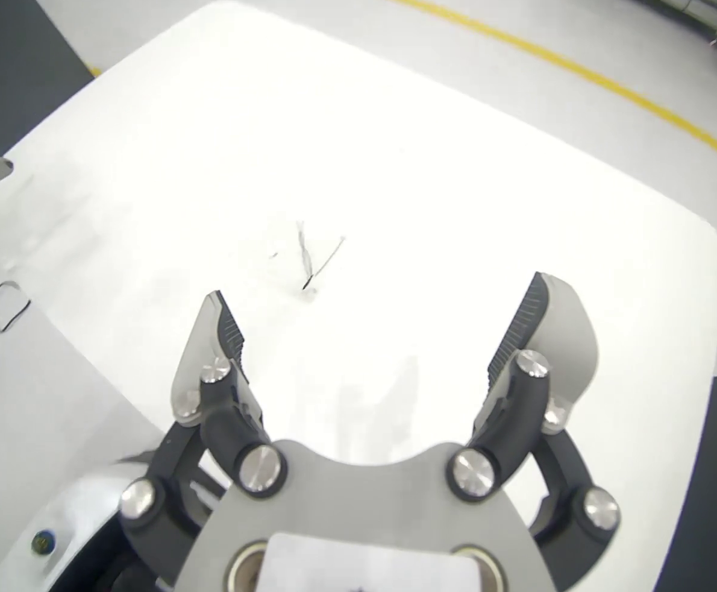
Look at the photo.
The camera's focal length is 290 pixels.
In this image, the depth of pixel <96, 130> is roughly 15.2 inches.
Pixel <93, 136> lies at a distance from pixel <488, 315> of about 23.9 inches.
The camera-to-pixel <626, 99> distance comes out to 54.5 inches.
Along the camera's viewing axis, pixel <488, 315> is 12.7 inches out.
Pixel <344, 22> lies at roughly 60.8 inches from the camera.
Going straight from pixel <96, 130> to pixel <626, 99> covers 89.3 inches.
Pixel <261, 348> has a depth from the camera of 12.1 inches.
